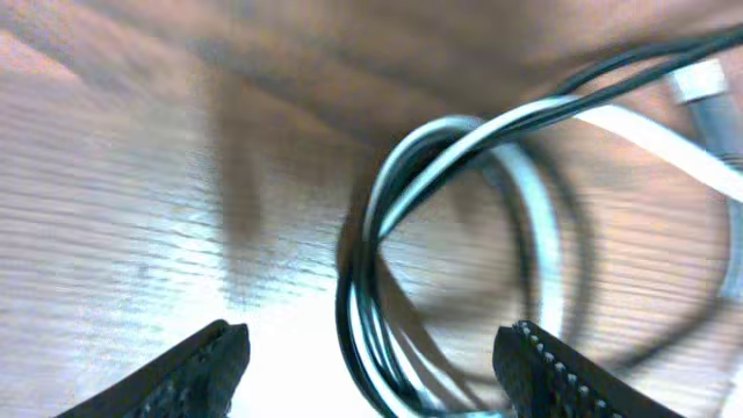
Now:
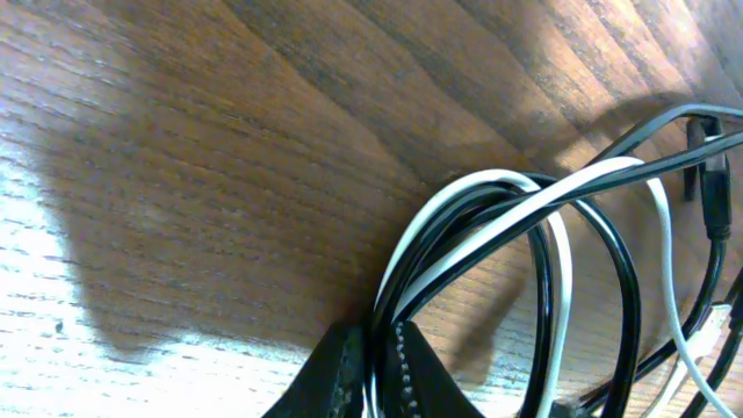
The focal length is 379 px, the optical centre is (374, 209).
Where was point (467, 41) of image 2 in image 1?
[362, 30]
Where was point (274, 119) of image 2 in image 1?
[238, 118]
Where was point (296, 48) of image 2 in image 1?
[241, 70]
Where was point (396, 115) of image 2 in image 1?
[322, 97]
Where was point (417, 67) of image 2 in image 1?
[328, 60]
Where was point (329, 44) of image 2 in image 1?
[261, 62]
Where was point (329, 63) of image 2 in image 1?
[264, 74]
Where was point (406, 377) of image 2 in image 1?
on the gripper
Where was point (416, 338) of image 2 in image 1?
on the gripper
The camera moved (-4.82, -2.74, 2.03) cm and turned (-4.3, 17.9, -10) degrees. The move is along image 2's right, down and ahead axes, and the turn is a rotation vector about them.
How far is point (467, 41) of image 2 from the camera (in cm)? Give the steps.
In image 1: (362, 30)
Lens distortion: small
Without the rotation = (362, 30) rotated by (4.3, -17.9, 10) degrees = (274, -26)
Shift in x = 274 - 467 = -193 px
Pixels from centre = 274 - 374 = -100 px
Depth = (focal length × move right - pixels from centre × move ahead) / shift = (379 × (-4.82) - (-100) × 2.03) / (-193) = (-1826.78 - (-203)) / (-193) = -1623.78 / (-193) = 8.4 cm
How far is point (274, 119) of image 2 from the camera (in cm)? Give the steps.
In image 1: (238, 118)
Lens distortion: small
Without the rotation = (238, 118) rotated by (4.3, -17.9, 10) degrees = (103, 29)
Shift in x = 103 - 274 = -171 px
Pixels from centre = 103 - 374 = -271 px
Depth = (focal length × move right - pixels from centre × move ahead) / shift = (379 × (-4.82) - (-271) × 2.03) / (-171) = (-1826.78 - (-550.13)) / (-171) = -1276.65 / (-171) = 7.5 cm
